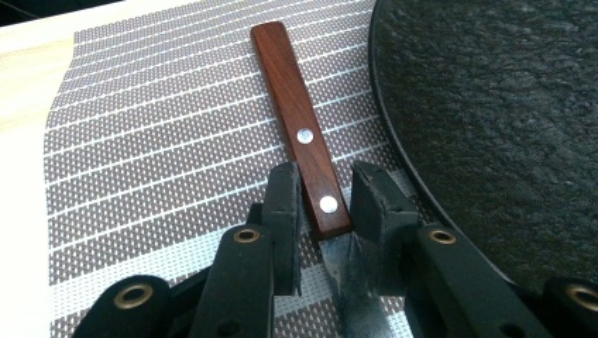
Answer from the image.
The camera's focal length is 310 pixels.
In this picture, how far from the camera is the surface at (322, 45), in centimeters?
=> 14.2 centimeters.
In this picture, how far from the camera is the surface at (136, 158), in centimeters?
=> 11.9 centimeters.
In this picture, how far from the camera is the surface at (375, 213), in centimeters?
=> 7.6 centimeters.
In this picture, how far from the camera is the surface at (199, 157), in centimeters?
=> 11.9 centimeters.
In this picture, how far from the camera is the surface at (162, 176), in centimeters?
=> 11.6 centimeters.
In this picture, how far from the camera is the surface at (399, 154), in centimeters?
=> 9.4 centimeters.
